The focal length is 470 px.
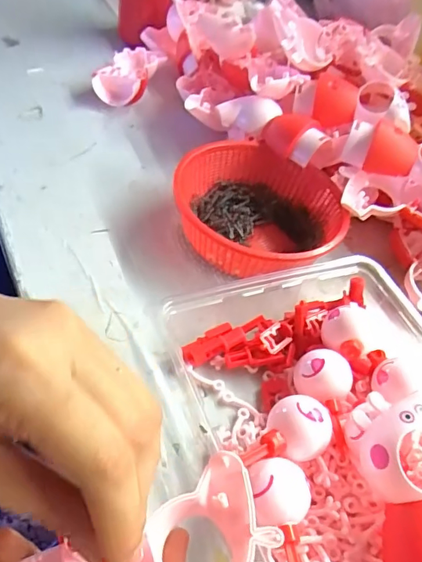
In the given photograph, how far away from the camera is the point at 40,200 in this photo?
0.383 m

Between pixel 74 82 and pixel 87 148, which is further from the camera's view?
pixel 74 82

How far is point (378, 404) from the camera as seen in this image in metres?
0.241

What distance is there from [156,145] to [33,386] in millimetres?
379

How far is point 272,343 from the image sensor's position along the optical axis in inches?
11.83

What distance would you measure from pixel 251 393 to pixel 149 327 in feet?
0.269

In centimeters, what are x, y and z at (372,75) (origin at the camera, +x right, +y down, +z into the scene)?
(14.3, -18.1, 42.4)

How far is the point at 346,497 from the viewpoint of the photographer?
24.0 centimetres

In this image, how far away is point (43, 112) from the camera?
470 mm

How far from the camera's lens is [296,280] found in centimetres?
31.4

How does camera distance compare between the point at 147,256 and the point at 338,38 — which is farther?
the point at 338,38

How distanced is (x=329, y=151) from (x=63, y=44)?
36.0cm

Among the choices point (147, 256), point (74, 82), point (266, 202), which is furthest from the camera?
point (74, 82)

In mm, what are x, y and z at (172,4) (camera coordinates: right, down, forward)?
(-42, -304, 537)

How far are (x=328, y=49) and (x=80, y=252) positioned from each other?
29.5 centimetres

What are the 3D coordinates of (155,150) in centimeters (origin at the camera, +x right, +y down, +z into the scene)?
(-5.5, -12.7, 46.8)

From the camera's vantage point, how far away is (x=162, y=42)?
556mm

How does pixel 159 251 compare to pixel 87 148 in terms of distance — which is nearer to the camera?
pixel 159 251

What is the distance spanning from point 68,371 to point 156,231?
0.252m

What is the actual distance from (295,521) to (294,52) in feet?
1.229

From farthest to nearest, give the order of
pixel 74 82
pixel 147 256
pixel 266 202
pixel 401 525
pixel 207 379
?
1. pixel 74 82
2. pixel 266 202
3. pixel 147 256
4. pixel 207 379
5. pixel 401 525

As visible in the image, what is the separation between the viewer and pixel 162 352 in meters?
0.308

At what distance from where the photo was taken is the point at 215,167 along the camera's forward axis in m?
0.413
